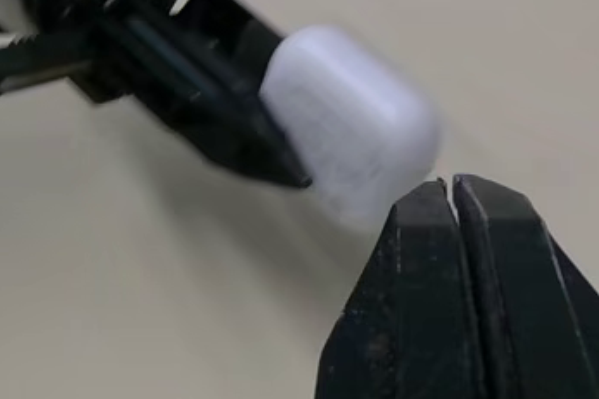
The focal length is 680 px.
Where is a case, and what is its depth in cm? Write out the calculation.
Position in the image: (347, 123)
Edges: (303, 162), (393, 69)
Span in pixels = sqrt((393 - 303)^2 + (162 - 69)^2) = 129 px
Physical span: about 3.4 cm
Distance from the camera = focal length * physical span / span in pixels = 680 * 3.4 / 129 = 17.9 cm
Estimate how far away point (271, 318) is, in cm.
25.1
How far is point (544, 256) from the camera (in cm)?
7.2
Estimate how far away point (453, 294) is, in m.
0.07
